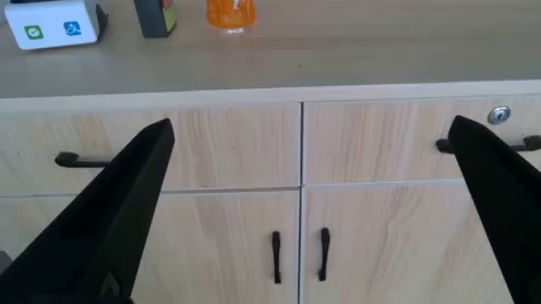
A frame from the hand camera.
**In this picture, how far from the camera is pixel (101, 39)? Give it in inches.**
about 19.4 inches

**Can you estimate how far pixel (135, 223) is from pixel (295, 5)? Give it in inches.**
about 20.9 inches

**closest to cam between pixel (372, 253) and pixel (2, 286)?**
pixel (2, 286)

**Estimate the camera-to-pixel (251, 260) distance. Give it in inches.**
about 24.1 inches

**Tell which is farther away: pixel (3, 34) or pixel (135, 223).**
pixel (3, 34)

